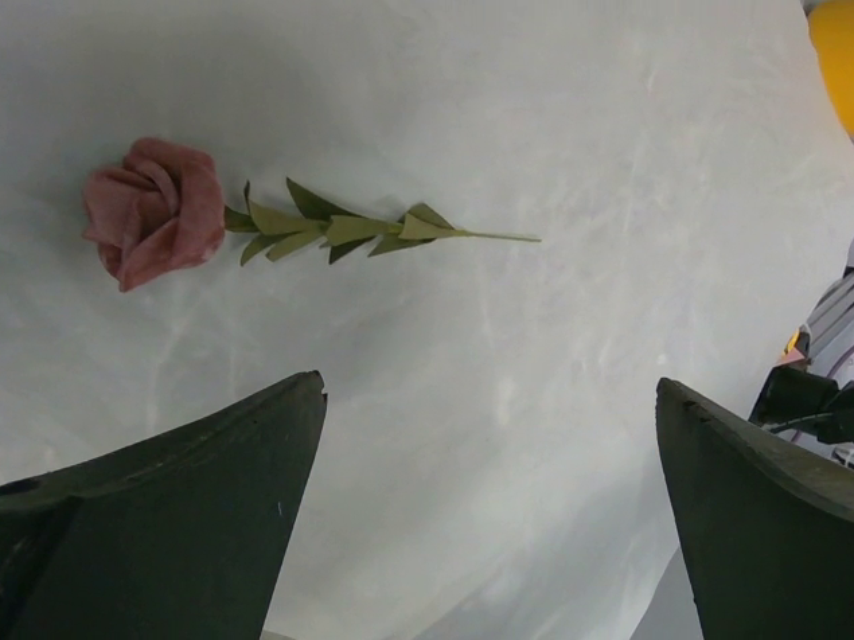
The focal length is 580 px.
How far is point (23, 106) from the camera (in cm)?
18.0
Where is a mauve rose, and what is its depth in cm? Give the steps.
Position in the image: (153, 199)
Opposite edges: (84, 233), (218, 184)
Span in the image = √((218 − 84)² + (233 − 184)²) = 143 px
Real span ≈ 4.5 cm
Distance from the camera = focal length × real span / span in the image = 580 × 4.5 / 143 = 18.3 cm
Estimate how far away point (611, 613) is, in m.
0.49
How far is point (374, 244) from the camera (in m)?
0.27
